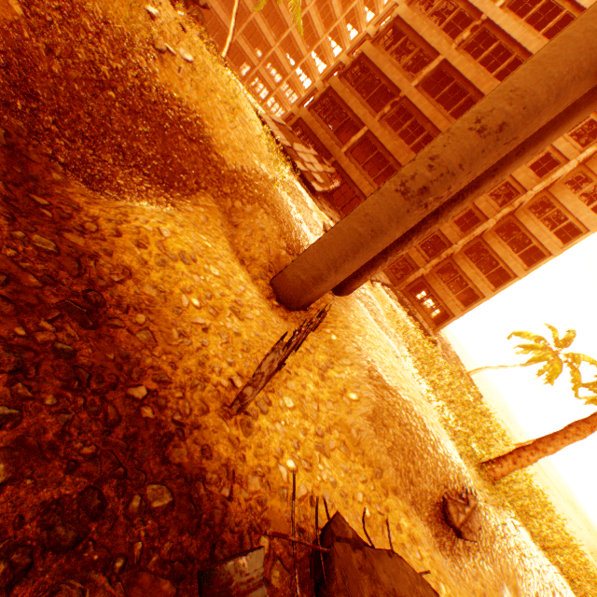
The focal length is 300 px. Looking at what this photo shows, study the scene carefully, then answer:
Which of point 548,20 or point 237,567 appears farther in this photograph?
point 548,20

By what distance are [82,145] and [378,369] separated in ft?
29.8

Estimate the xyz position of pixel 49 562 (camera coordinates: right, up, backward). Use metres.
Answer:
(-1.71, -1.82, -2.06)

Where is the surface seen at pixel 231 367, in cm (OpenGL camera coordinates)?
(-123, -126, -550)

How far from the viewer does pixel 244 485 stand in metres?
3.95

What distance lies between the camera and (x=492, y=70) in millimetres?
21688

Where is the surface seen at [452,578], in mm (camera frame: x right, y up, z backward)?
(3238, -5880, -6262)

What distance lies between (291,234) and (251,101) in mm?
26898

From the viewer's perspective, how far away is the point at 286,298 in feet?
28.3

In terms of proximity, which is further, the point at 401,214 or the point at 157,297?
the point at 401,214

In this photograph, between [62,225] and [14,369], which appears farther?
[62,225]

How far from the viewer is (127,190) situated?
648 centimetres

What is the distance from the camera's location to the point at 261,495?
400cm

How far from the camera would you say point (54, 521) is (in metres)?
2.20

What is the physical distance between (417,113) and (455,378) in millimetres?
17467

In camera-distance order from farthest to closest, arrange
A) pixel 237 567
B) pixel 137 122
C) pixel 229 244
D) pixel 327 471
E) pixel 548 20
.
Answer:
1. pixel 548 20
2. pixel 229 244
3. pixel 137 122
4. pixel 327 471
5. pixel 237 567

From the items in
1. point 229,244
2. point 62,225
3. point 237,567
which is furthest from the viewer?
point 229,244

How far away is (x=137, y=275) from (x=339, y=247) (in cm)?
496

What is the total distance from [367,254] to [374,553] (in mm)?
6363

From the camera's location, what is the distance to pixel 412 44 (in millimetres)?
20484

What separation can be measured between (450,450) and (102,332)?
9.04 metres

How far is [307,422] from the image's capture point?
20.0 feet

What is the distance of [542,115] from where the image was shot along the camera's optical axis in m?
6.63
